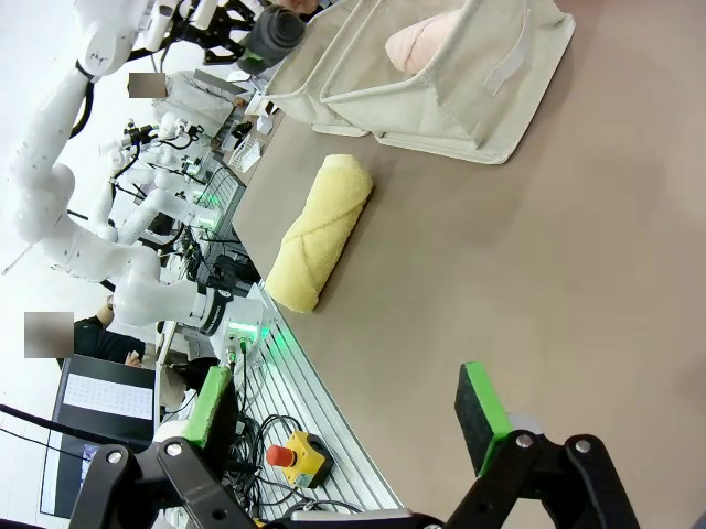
> Which is further off, point column 665, row 386 or the bench at column 552, row 241?
bench at column 552, row 241
> Which is further off, point column 683, row 155 or point column 637, row 116?
point column 637, row 116
> Which is further off, point column 343, row 244 or point column 515, row 439?
point column 343, row 244
